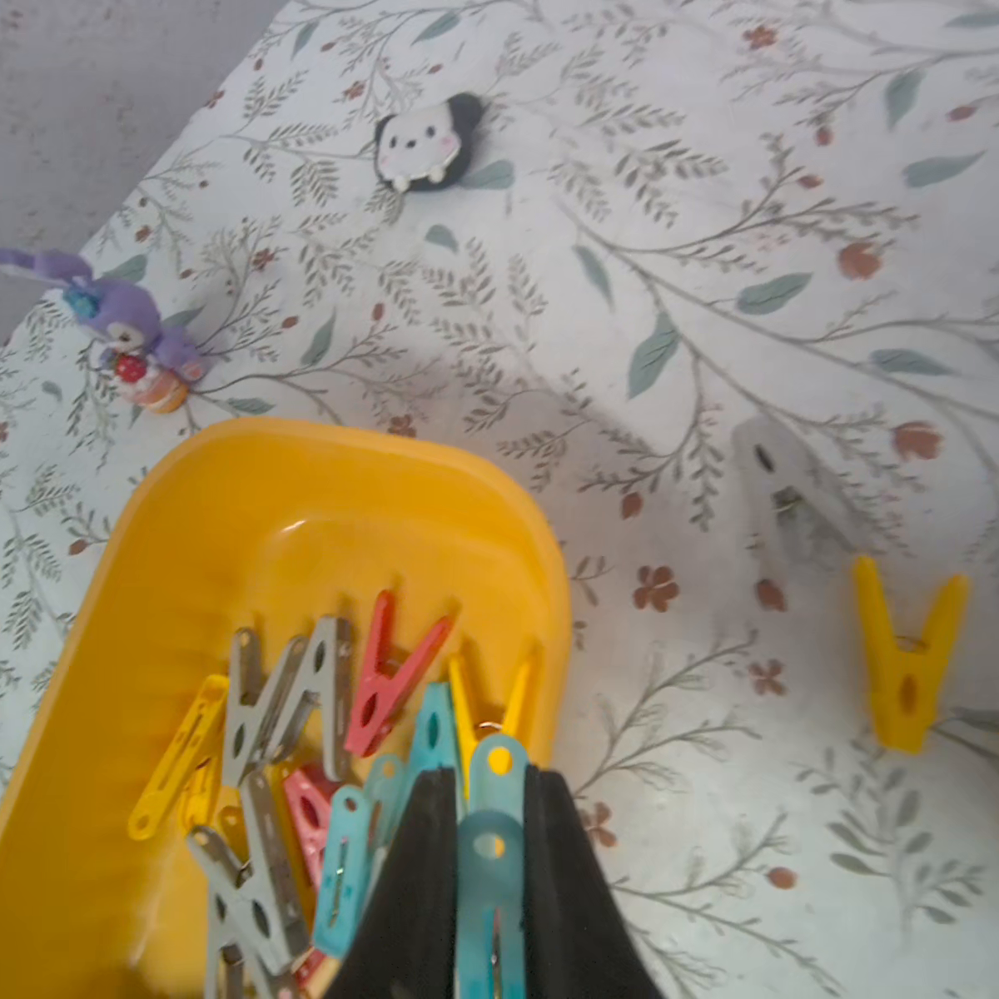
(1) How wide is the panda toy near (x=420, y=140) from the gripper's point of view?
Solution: 5.1 cm
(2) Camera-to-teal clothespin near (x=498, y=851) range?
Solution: 8.1 cm
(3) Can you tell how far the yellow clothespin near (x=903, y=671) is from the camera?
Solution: 17.4 cm
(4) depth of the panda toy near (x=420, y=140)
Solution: 27.5 cm
